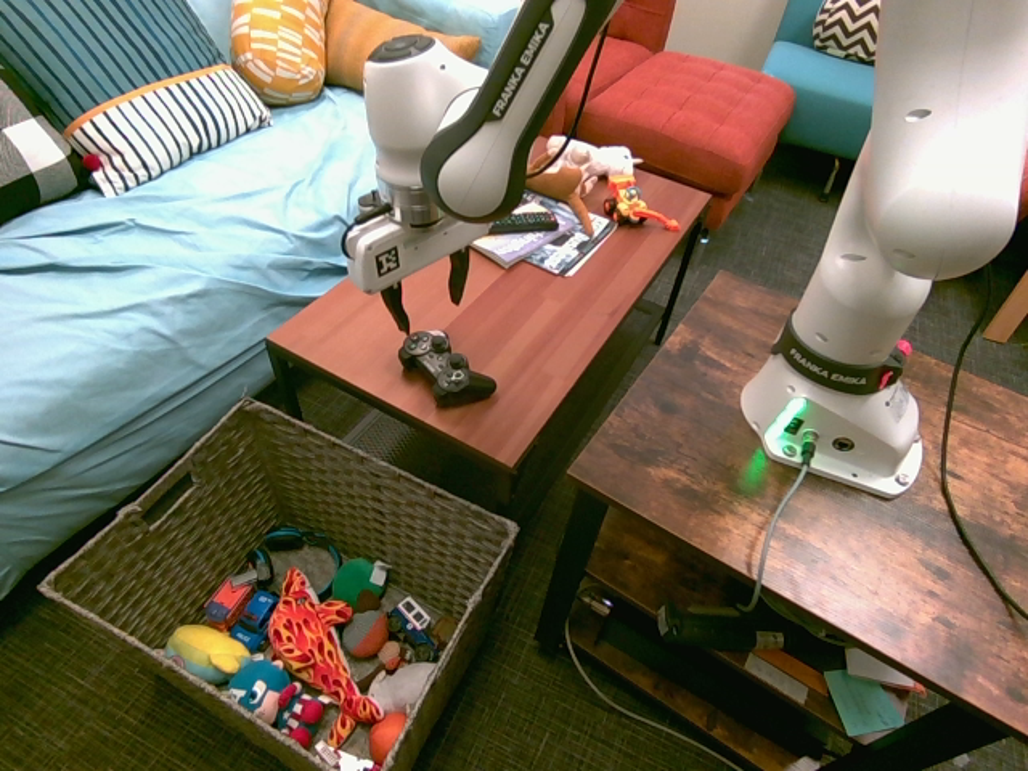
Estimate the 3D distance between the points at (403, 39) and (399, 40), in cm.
0.5
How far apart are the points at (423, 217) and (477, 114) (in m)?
0.185
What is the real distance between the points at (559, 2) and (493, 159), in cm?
13.1
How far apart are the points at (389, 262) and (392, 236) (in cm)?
3.3
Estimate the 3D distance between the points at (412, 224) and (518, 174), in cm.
18.4
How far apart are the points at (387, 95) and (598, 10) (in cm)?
22.4
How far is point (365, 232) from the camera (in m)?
0.703
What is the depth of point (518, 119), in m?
0.538
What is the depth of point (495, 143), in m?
0.550
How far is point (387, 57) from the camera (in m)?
0.596
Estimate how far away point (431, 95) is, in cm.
61.7
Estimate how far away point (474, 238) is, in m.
0.813
